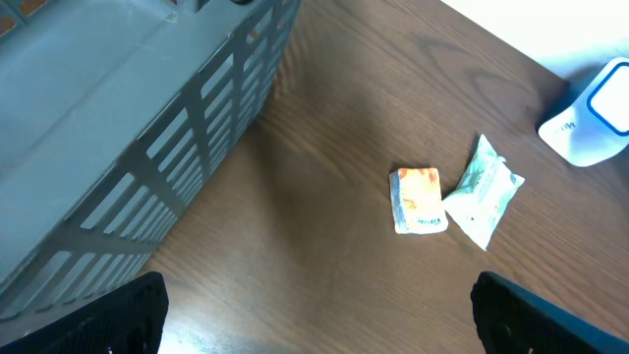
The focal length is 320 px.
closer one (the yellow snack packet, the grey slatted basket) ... the grey slatted basket
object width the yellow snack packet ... 5.6 centimetres
